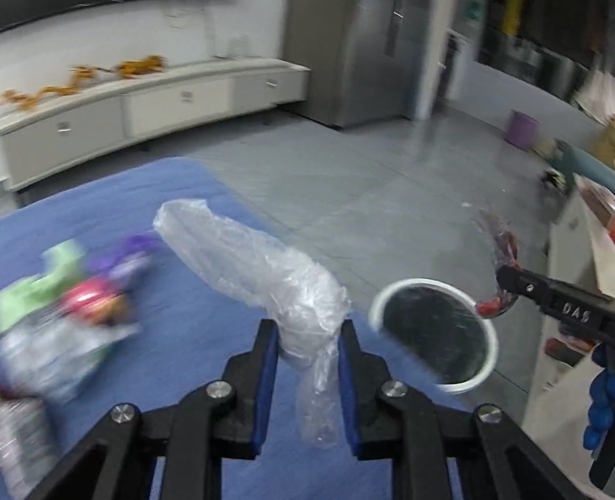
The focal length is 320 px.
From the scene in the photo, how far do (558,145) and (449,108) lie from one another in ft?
4.601

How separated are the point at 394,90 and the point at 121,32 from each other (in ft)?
6.206

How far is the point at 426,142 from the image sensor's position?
209.8 cm

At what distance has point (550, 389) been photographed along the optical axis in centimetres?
49.5

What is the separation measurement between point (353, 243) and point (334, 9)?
4.814ft

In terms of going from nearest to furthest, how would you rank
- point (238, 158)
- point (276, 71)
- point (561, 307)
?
point (561, 307) → point (238, 158) → point (276, 71)

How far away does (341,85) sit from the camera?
1.751 m

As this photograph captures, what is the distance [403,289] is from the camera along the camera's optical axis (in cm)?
59.4

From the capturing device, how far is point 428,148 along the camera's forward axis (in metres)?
2.007

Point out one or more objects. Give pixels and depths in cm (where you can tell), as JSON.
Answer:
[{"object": "blue rug", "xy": [92, 217], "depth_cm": 31.8}, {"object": "clear plastic bag", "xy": [260, 274]}]

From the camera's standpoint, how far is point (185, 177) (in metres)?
0.400

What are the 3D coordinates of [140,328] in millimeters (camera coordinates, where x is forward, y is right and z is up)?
(227, -135, -63)

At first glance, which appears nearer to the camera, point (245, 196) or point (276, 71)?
point (245, 196)

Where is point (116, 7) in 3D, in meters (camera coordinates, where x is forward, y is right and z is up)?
(0.998, -0.935, 1.182)

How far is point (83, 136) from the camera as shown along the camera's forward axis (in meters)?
1.083

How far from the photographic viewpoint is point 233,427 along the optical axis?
69mm

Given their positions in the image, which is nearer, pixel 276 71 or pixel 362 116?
pixel 276 71

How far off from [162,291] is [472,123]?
11.704 feet
